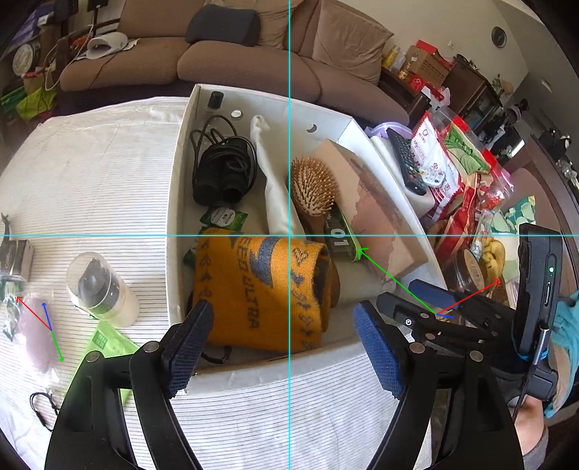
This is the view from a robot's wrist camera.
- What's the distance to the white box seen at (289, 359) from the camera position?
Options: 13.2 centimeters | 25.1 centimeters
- 13.2 centimeters
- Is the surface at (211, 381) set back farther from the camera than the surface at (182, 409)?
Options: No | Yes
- No
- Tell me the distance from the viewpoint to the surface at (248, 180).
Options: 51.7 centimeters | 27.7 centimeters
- 27.7 centimeters
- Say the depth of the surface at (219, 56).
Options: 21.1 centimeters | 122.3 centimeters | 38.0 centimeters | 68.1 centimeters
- 68.1 centimeters
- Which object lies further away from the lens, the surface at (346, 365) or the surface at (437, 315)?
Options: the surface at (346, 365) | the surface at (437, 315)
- the surface at (346, 365)
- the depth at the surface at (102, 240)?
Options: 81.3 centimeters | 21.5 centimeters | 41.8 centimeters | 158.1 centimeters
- 21.5 centimeters
